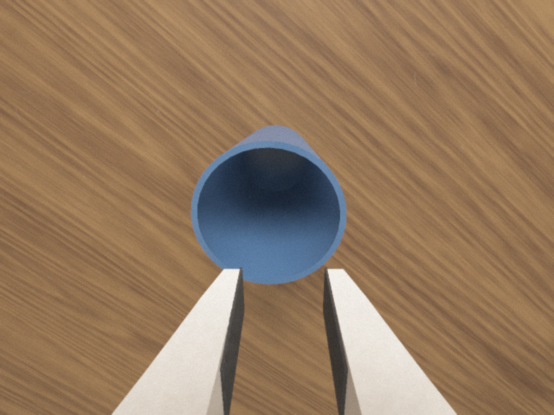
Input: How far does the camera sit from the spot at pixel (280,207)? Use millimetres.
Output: Somewhere near 263 millimetres.
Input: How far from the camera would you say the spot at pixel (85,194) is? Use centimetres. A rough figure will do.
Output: It's 30 centimetres away.
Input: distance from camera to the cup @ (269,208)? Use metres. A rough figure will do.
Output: About 0.26 metres from the camera.
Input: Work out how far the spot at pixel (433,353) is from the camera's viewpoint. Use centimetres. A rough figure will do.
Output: Approximately 35 centimetres.
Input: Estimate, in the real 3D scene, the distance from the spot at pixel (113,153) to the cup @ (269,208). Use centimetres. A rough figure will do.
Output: It's about 13 centimetres.
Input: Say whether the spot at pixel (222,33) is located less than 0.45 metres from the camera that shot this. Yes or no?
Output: yes
